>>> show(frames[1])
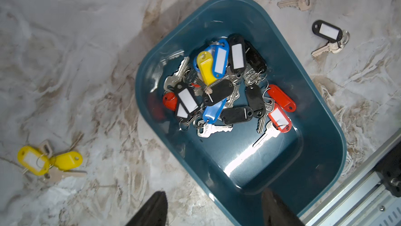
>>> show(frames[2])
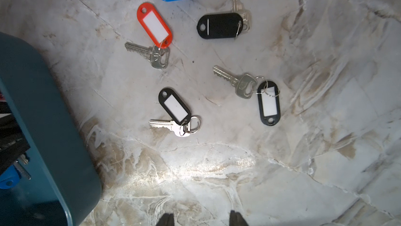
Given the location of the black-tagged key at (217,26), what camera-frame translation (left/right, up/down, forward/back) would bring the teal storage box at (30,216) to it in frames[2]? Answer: Right by 27.2 centimetres, up by 22.2 centimetres and back by 6.9 centimetres.
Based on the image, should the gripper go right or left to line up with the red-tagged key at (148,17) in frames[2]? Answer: Left.
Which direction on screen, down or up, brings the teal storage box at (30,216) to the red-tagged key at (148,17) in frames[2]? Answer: Up.
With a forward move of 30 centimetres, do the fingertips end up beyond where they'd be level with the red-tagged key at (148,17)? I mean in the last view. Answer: Yes.
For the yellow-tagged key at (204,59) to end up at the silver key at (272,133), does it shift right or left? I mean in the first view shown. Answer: Right.
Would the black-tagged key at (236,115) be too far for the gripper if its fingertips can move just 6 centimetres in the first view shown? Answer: Yes.
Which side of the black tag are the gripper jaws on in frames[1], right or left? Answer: Left.
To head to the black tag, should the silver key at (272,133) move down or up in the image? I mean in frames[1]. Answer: Up.
